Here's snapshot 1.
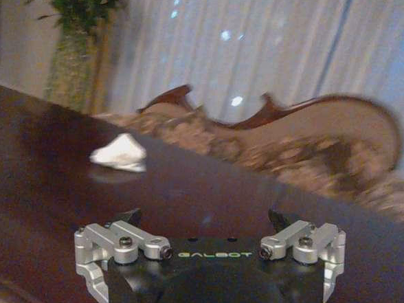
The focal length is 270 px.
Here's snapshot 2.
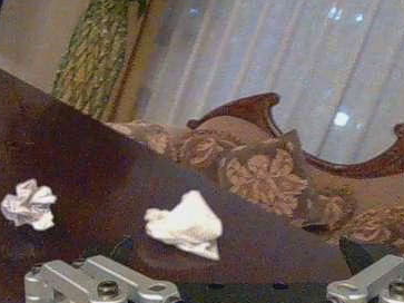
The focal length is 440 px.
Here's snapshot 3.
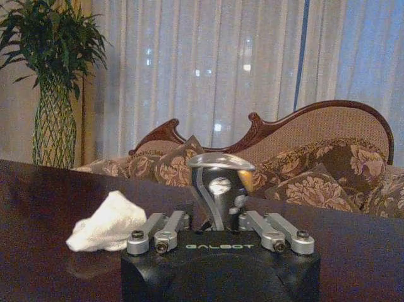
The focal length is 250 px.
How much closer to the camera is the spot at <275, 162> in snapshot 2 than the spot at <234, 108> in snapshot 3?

68.4 centimeters

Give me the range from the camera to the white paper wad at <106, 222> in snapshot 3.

24.2 centimeters

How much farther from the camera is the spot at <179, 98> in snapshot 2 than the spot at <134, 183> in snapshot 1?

249.4 centimeters

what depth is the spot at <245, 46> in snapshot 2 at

264.4 centimeters

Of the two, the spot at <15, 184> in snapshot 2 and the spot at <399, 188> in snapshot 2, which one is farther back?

the spot at <399, 188> in snapshot 2

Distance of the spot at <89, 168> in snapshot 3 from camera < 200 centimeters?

yes

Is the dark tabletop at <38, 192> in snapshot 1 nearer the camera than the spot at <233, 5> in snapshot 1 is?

yes

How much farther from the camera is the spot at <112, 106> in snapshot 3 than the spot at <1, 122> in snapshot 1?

210.4 centimeters

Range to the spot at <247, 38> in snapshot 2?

263.3 centimeters

